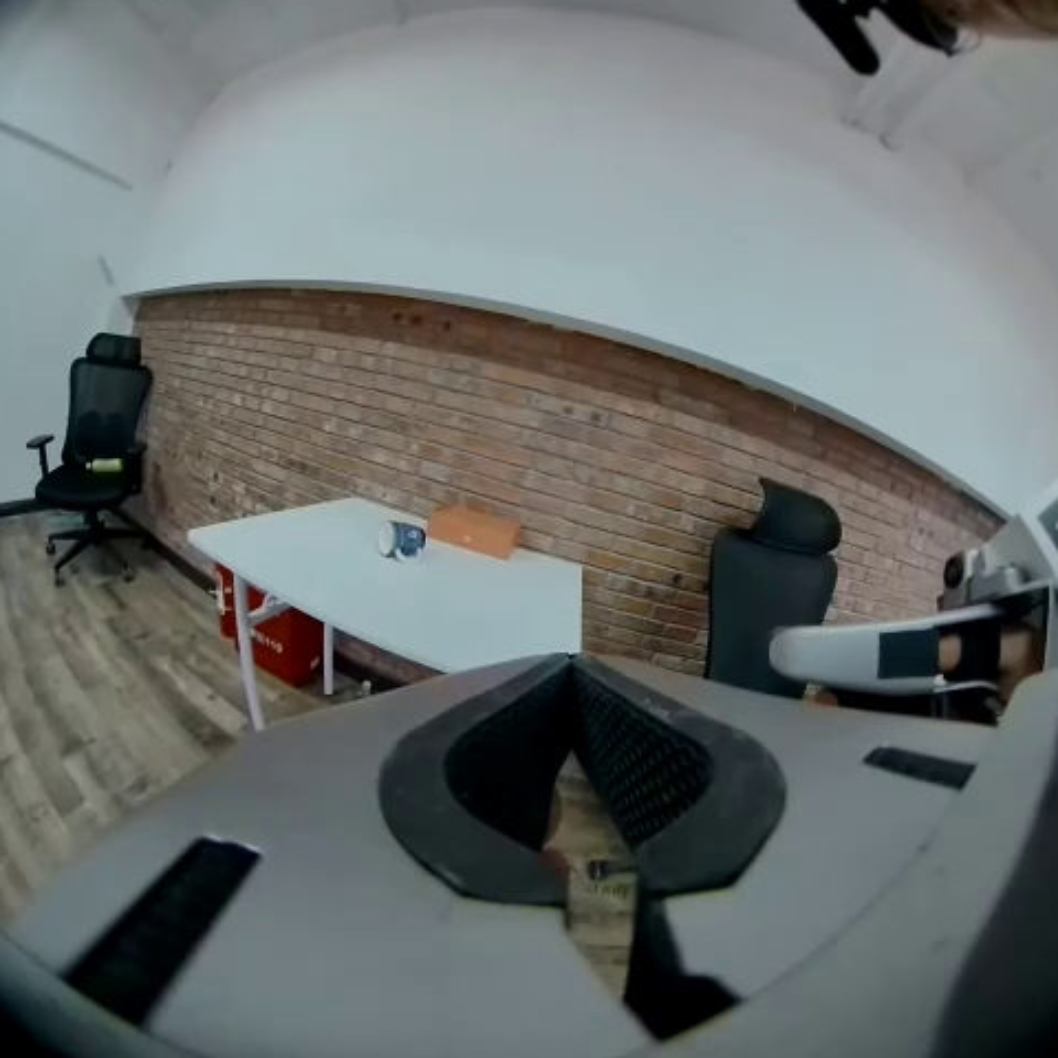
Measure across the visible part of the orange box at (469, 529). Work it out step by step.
Actual size ≈ 23.6 cm
Opposite edges: (431, 518), (514, 542)
Apparent size = √((514 - 431)² + (542 - 518)²) = 86 px
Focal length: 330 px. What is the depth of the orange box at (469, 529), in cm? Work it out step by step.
Depth = focal length × actual size / apparent size = 330 × 23.6 / 86 = 90.6 cm
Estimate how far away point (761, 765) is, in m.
0.04
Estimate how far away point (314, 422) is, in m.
1.01
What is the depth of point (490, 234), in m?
0.78
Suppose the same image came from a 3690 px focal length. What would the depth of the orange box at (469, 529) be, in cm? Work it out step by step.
Depth = focal length × actual size / apparent size = 3690 × 23.6 / 86 = 1012.6 cm
